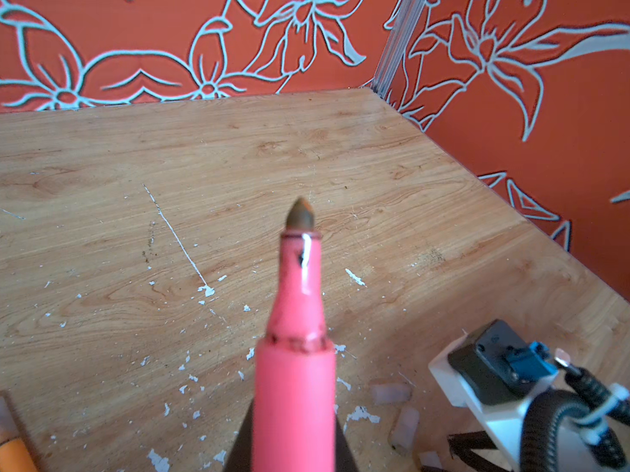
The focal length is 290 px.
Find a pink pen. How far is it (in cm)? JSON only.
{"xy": [309, 388], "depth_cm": 4.7}
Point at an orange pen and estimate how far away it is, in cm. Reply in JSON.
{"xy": [16, 466], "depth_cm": 19.1}
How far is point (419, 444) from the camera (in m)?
0.25
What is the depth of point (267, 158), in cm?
46.2
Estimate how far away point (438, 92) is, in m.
0.66
